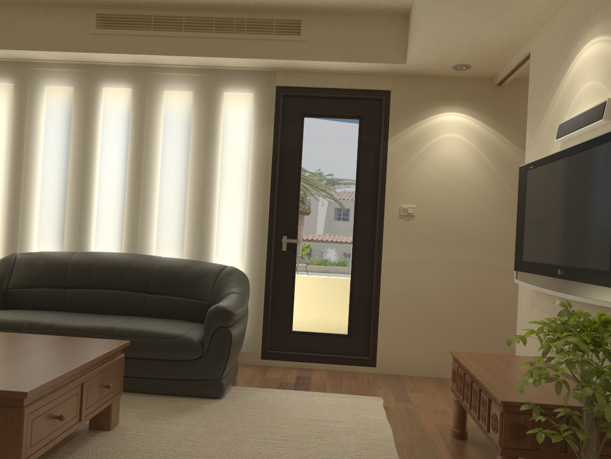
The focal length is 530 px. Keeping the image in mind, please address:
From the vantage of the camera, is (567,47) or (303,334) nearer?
(567,47)

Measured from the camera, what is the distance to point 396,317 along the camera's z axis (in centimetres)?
459

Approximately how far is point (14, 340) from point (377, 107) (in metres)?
3.30

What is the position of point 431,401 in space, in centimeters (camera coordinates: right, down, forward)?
(92, 125, 385)

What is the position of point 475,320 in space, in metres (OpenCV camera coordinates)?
(1.46, 0.78, 4.56)

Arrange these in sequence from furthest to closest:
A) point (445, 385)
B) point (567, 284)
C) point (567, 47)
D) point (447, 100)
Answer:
point (447, 100)
point (445, 385)
point (567, 47)
point (567, 284)

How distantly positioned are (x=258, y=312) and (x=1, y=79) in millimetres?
3154

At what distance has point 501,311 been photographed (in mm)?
4546

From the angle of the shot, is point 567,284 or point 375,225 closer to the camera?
point 567,284

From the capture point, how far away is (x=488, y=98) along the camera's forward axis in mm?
4581

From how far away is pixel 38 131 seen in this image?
15.7 feet

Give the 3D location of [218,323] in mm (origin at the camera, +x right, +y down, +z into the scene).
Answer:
(-595, 644, 3627)

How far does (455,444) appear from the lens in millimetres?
3050

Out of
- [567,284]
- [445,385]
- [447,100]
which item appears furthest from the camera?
[447,100]

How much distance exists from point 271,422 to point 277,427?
78mm

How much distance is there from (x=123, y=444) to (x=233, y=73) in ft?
10.4

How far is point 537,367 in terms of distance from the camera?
2.04 m

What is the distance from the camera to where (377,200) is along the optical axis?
4.62 m

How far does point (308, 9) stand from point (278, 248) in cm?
201

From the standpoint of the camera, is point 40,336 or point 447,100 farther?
point 447,100

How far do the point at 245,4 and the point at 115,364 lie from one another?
2.96 m

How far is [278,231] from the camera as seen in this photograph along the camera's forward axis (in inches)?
185

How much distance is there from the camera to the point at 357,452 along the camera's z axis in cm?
286
